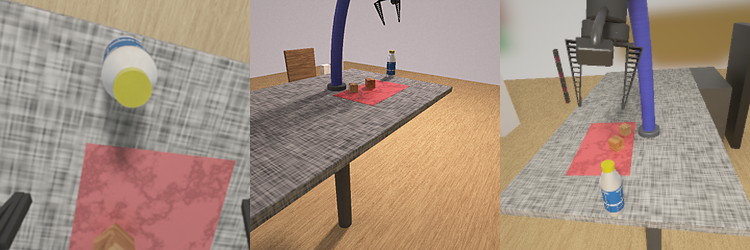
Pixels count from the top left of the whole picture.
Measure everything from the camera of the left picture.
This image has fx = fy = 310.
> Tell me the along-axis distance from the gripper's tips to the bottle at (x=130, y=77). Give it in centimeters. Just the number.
13.3
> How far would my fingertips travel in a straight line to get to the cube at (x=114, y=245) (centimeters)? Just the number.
33.7
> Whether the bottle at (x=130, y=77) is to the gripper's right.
No
